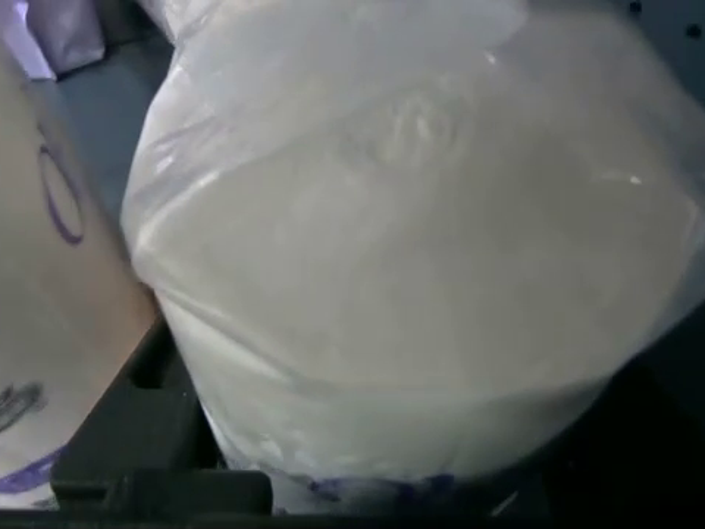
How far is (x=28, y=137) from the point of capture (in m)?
0.083

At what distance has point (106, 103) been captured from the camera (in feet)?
1.154

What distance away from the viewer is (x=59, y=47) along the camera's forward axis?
1.182 feet

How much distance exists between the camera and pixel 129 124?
0.336 meters

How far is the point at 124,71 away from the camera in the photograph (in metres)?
0.383

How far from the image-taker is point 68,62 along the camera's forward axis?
370 millimetres

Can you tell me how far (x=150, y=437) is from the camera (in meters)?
0.072

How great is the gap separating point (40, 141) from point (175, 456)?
63 millimetres

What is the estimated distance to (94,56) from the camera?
38.3 cm

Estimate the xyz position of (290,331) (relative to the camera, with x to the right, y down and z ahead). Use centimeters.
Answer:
(-0.8, 0.9, 6.1)

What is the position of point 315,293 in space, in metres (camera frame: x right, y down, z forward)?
(-0.005, 0.004, 0.062)

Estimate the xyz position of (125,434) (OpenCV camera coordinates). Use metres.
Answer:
(-0.035, 0.026, 0.072)

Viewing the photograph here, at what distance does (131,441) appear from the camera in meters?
0.071
